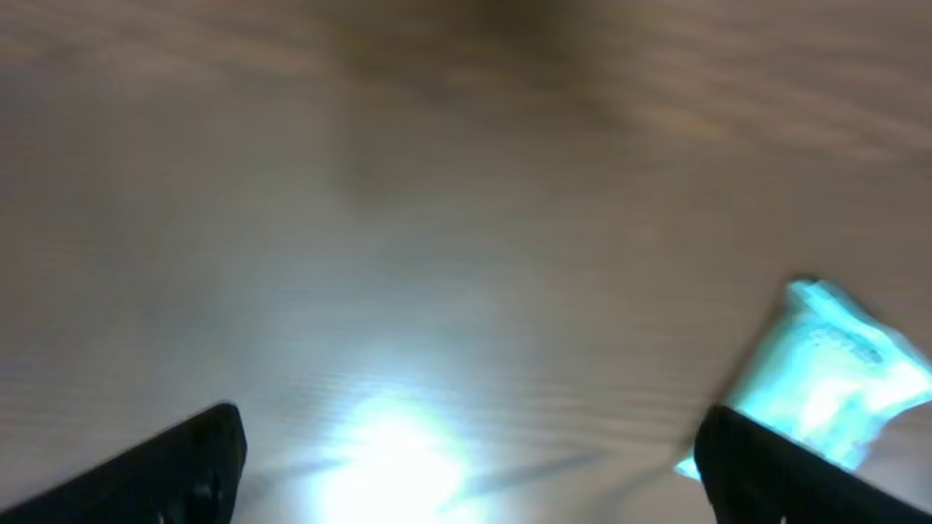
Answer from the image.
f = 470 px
**Question:** How far left or right should I steer the arm to line up with the teal packet?
**Answer:** 8.4 inches to the right

**Question:** How much further along its pointing direction must the tool tip go to reach the level of the teal packet?
**Answer:** around 5.7 inches

